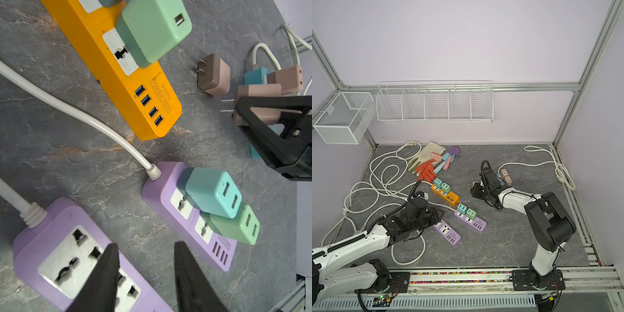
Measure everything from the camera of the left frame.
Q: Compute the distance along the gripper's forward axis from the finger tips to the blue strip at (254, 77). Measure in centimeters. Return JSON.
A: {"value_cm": 29.1}
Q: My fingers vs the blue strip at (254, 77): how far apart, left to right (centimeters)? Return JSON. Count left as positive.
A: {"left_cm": -21.4}
